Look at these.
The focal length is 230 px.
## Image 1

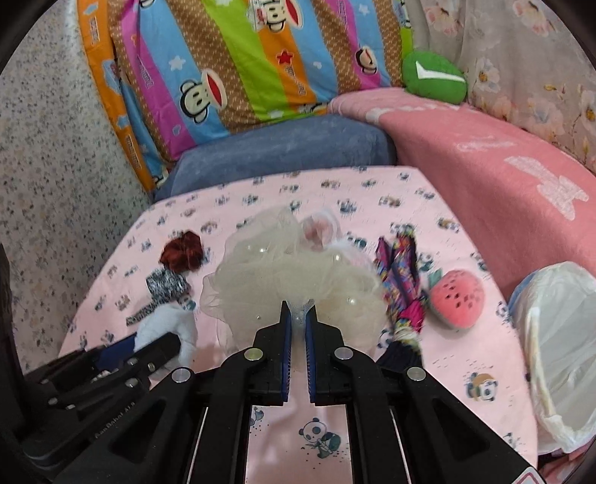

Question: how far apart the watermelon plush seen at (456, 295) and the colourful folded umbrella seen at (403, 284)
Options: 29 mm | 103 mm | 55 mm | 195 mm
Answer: 55 mm

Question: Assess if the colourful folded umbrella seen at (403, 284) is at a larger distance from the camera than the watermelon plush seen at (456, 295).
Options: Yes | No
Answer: Yes

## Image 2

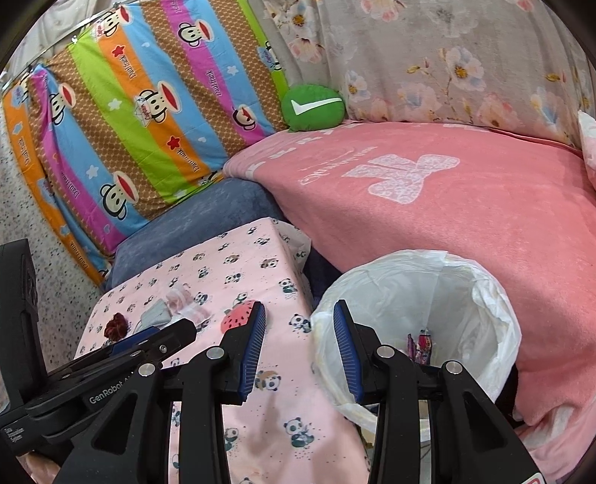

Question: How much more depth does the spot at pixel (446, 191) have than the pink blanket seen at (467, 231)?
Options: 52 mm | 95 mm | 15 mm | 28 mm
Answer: 95 mm

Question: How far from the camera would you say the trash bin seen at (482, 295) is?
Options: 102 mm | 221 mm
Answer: 221 mm

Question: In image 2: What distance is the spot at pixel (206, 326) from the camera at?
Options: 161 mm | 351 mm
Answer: 351 mm

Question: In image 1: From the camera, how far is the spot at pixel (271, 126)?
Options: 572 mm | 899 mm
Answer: 899 mm

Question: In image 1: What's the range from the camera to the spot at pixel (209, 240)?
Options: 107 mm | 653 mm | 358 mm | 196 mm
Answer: 358 mm

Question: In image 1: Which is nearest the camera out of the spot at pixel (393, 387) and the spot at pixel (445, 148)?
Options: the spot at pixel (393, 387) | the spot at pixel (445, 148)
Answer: the spot at pixel (393, 387)

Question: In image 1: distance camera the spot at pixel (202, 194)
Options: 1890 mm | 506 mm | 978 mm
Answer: 506 mm

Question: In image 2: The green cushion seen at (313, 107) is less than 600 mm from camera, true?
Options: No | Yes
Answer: No

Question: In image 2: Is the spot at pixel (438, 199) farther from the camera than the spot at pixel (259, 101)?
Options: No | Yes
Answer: No

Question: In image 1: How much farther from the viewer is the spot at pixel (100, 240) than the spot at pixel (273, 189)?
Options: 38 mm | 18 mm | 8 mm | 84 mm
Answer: 84 mm

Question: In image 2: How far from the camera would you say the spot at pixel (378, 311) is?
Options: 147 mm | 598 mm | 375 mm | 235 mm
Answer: 375 mm

